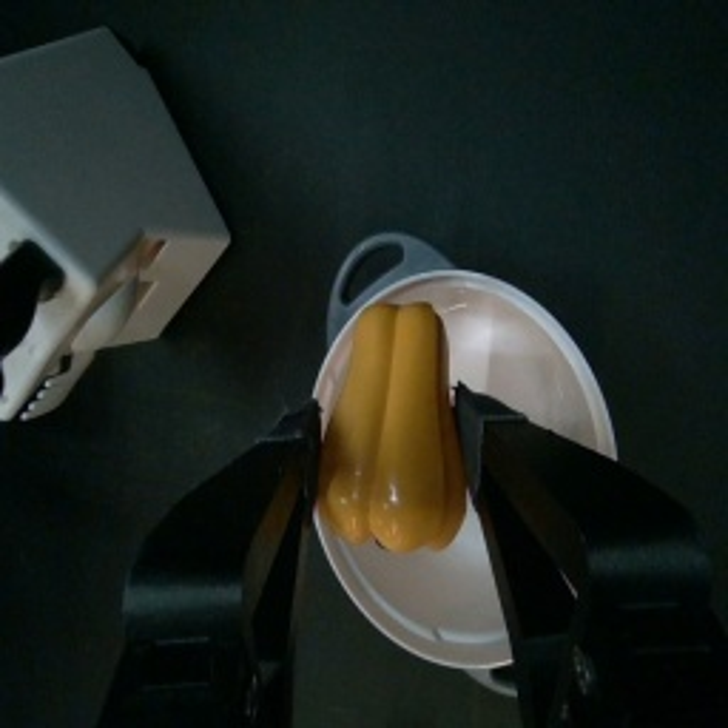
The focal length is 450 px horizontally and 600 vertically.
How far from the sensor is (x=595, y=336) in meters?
0.207

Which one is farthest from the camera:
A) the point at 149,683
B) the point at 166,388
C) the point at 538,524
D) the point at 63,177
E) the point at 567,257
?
the point at 166,388

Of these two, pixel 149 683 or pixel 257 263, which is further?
pixel 257 263

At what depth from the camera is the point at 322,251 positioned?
240 millimetres

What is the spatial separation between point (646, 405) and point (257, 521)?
0.631 ft

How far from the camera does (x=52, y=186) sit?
0.163 m

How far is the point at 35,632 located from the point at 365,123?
0.355 meters

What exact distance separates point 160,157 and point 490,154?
164mm

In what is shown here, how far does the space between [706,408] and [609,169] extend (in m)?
0.091

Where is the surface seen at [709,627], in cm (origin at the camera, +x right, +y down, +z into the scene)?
(5.4, 3.1, 7.0)

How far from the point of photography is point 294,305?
0.247 m

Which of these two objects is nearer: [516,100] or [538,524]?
[538,524]

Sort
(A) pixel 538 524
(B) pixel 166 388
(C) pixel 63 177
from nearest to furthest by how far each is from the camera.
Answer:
(A) pixel 538 524 < (C) pixel 63 177 < (B) pixel 166 388

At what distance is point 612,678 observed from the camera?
66 mm

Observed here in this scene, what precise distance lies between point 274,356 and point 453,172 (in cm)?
12.1

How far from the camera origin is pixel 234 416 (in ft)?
0.862

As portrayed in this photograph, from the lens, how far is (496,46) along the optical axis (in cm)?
20.8

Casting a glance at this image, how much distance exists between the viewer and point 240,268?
25.5 cm

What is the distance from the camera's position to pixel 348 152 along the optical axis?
0.232 meters

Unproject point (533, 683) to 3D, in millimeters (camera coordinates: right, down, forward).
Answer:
(37, 54, 99)

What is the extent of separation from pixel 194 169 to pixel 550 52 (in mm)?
187

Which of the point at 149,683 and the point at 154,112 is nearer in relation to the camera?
the point at 149,683

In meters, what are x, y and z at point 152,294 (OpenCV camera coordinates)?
(-0.108, -0.026, 0.225)
